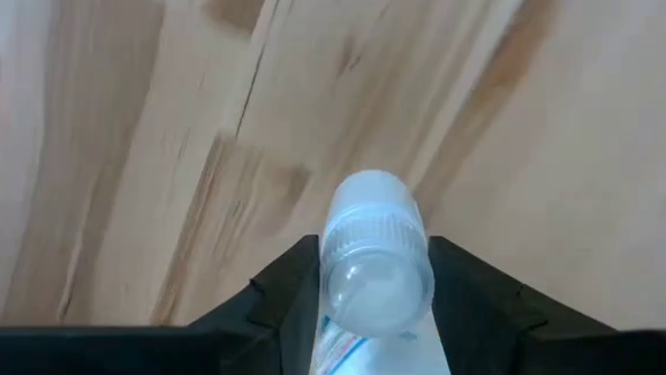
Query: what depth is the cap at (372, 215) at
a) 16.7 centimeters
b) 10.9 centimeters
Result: b
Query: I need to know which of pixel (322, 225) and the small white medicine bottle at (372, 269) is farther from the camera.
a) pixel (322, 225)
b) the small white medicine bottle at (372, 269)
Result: a
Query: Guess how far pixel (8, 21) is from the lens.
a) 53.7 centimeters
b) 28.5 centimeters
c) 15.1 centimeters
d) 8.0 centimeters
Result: c
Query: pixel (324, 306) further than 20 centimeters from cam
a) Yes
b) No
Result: b
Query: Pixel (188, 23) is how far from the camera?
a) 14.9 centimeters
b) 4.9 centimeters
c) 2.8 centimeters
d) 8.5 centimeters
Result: a
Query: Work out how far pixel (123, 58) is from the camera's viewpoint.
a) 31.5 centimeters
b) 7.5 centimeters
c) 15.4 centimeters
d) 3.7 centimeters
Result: c
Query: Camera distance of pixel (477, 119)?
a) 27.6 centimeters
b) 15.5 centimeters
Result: b
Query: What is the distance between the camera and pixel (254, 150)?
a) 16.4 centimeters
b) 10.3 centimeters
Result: a
